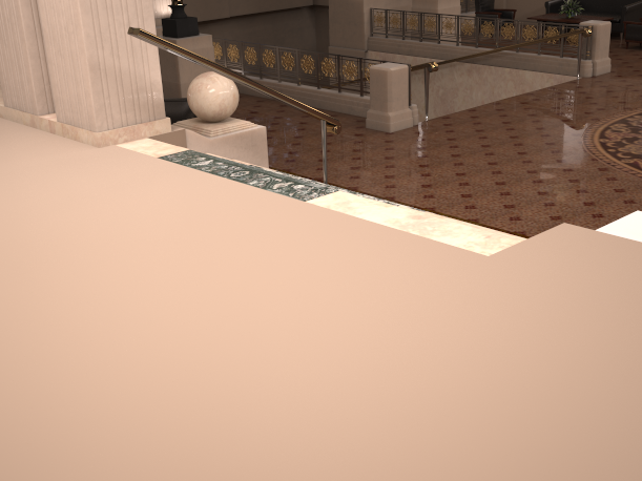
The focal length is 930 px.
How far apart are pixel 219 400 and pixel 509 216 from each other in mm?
5544

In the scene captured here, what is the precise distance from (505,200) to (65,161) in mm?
4295

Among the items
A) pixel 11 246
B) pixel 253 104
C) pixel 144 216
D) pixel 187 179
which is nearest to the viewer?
pixel 11 246

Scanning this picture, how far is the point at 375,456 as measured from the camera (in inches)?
134

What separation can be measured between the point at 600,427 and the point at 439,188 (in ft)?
21.0

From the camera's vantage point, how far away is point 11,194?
680 cm

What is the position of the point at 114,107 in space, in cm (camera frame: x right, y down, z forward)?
(-176, -113, 804)

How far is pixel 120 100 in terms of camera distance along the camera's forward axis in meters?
8.06

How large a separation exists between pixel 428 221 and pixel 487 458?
2693 millimetres

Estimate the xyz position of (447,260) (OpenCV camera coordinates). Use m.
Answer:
(0.71, 0.12, 5.23)

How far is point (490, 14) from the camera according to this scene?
19.4 m

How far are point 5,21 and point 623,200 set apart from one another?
6107mm

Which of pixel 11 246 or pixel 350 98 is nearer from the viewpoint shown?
pixel 11 246

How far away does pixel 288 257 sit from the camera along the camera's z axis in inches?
212

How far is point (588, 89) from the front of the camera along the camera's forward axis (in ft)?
46.7

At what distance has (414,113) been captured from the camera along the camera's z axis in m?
12.5

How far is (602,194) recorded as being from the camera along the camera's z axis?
30.7 feet

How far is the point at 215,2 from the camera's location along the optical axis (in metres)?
23.9

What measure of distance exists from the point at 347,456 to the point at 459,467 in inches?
16.5

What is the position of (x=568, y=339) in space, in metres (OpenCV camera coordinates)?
(1.15, 0.46, 4.24)

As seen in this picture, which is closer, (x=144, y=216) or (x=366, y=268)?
(x=366, y=268)

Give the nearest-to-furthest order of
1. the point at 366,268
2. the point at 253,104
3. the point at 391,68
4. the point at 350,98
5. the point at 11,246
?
the point at 366,268, the point at 11,246, the point at 391,68, the point at 350,98, the point at 253,104

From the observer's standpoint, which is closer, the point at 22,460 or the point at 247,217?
the point at 22,460
